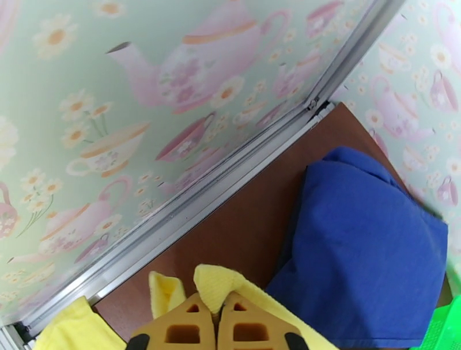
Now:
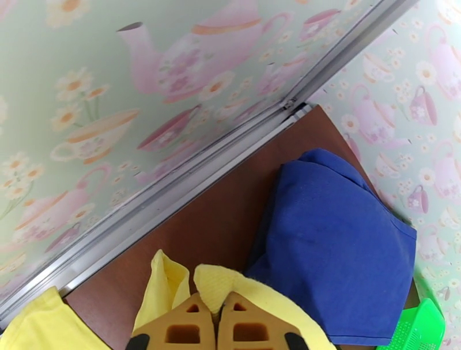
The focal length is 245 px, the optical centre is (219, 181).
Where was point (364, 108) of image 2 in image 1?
[386, 101]
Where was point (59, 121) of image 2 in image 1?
[69, 139]
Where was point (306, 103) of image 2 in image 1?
[329, 102]
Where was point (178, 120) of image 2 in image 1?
[194, 129]
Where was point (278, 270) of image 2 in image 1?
[305, 273]
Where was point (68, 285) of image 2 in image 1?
[98, 294]
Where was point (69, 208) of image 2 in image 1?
[94, 219]
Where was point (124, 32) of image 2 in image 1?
[114, 53]
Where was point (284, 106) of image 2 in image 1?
[308, 107]
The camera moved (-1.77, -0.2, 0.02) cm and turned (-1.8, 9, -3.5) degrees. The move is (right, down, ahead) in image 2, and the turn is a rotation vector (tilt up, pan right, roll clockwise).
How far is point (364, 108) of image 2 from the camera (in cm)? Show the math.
In image 1: (386, 101)
Lens distortion: too large to triangulate
Depth by eye ≈ 36.2 cm
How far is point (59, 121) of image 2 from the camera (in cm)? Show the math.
In image 1: (69, 139)
Lens distortion: too large to triangulate
Depth by eye ≈ 9.6 cm
